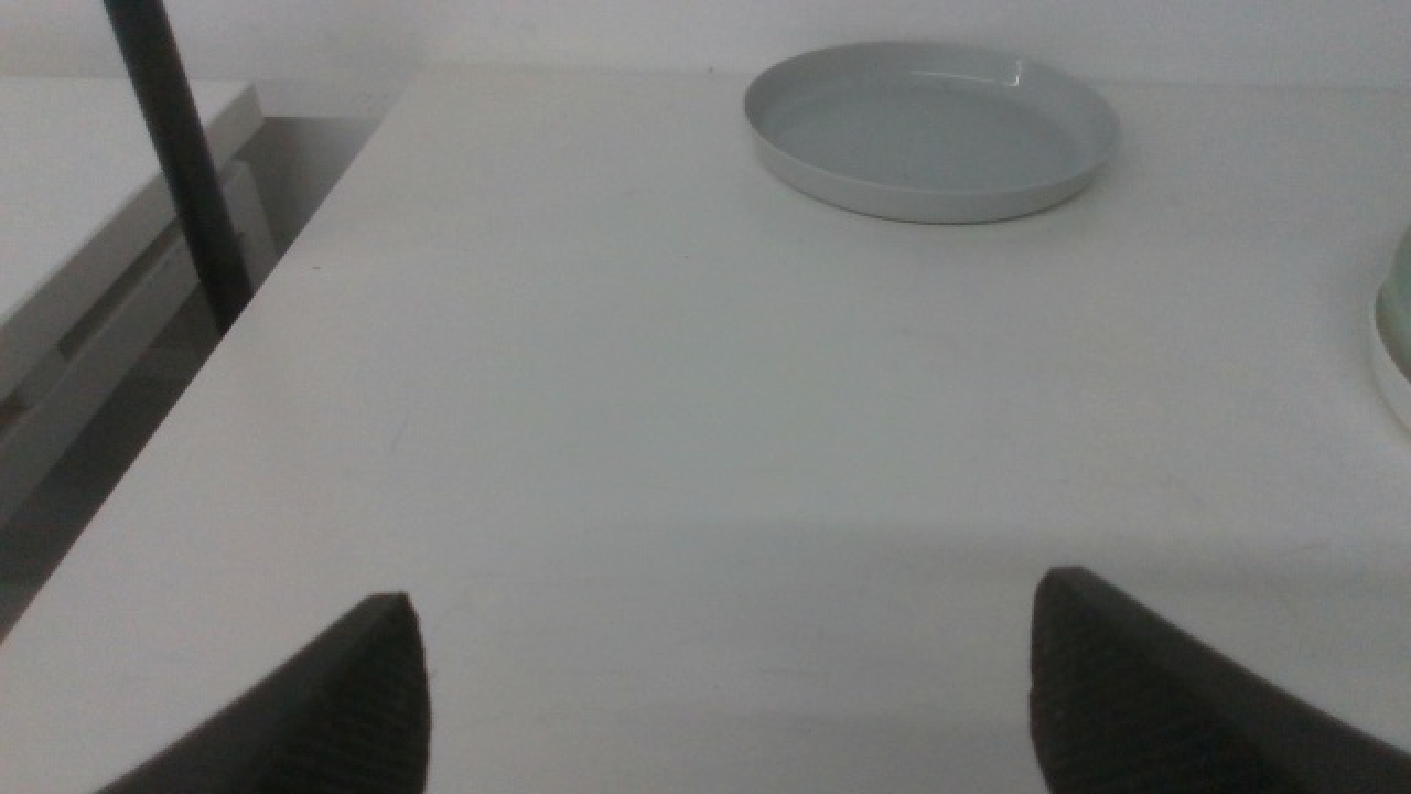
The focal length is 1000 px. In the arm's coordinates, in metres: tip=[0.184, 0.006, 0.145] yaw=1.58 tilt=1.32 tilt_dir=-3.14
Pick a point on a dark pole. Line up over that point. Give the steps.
Dark pole: pixel (170, 133)
Where the gripper would land: below the picture
Error right in the picture ≈ -0.200 m
Error up in the picture ≈ 0.284 m
Picture right, in the arm's axes = (cos(yaw), sin(yaw)) = (cos(1.58), sin(1.58)) = (-0.009, 1.000)
Picture up, in the arm's axes = (-sin(yaw), cos(yaw)) = (-1.000, -0.009)
Move = error right × picture right + error up × picture up = -0.200 × (-0.009, 1.000) + 0.284 × (-1.000, -0.009) = (-0.282, -0.203) m
Goal = tip + move = (0.184, 0.006) + (-0.282, -0.203) = (-0.098, -0.197) m
Distance to move = √((-0.282)² + (-0.203)²) = 0.347 m
Lined up before moving (within 0.02 m)? 0.347 ≥ 0.02, so no
